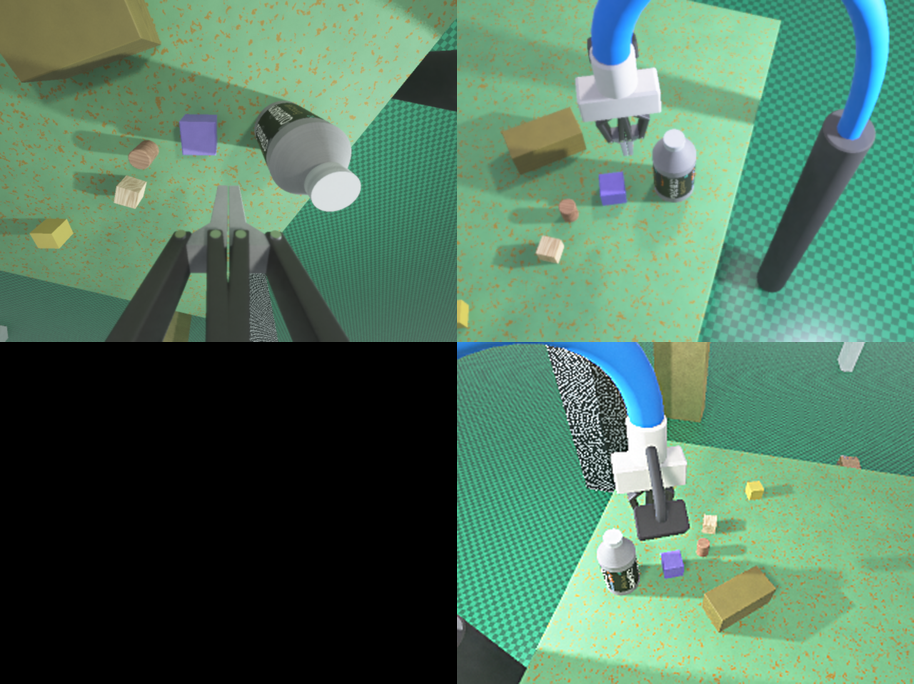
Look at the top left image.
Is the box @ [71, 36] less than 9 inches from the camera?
yes
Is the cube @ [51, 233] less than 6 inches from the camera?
no
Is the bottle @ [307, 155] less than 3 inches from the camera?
no
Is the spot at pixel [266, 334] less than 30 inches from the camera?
no
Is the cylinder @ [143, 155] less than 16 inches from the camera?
yes
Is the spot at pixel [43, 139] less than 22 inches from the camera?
yes
